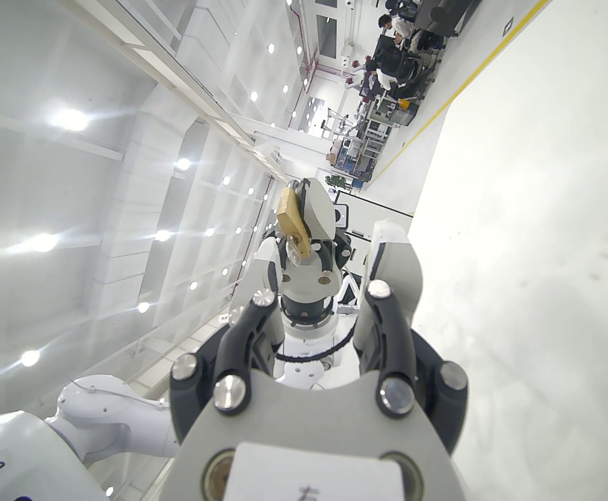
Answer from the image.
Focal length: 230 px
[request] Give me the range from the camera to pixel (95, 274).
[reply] 358 centimeters
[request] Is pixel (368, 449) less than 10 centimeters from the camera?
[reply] yes
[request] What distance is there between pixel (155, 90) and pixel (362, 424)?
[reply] 465 centimeters
